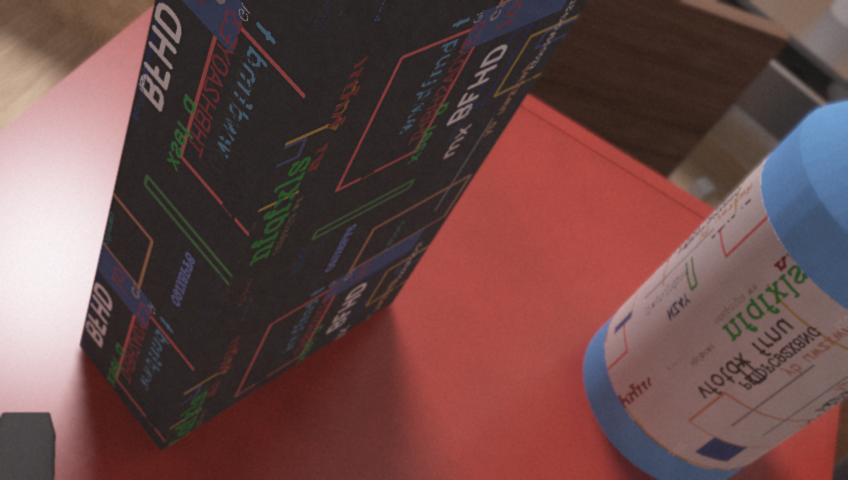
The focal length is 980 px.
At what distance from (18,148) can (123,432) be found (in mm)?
101

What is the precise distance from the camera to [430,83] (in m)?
0.197

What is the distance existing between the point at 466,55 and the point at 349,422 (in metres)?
0.134

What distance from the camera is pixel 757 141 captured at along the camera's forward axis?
1.622 metres

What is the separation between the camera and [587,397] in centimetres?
33.1

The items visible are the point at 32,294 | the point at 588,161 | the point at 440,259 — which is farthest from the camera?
the point at 588,161

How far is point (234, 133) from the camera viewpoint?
0.180 meters

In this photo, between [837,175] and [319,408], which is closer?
[837,175]

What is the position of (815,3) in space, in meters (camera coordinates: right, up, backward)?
(0.645, 0.390, -1.612)

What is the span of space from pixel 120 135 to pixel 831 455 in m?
0.276

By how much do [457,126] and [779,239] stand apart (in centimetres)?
9.3

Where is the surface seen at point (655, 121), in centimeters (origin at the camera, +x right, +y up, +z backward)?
(23.6, 12.1, -100.0)

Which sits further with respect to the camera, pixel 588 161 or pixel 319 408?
pixel 588 161

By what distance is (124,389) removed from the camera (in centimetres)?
26.4

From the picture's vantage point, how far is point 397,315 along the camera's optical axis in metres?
0.322

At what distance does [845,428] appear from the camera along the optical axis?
32.29 inches

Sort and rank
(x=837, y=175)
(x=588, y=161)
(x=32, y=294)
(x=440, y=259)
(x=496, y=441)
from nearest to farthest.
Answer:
(x=837, y=175) < (x=32, y=294) < (x=496, y=441) < (x=440, y=259) < (x=588, y=161)

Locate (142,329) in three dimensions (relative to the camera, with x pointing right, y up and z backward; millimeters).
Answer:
(-69, -22, -241)

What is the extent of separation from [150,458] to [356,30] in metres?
0.153

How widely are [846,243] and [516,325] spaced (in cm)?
12.5

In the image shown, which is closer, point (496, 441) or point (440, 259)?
point (496, 441)

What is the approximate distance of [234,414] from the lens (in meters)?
0.279

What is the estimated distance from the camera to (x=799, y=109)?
1482 millimetres
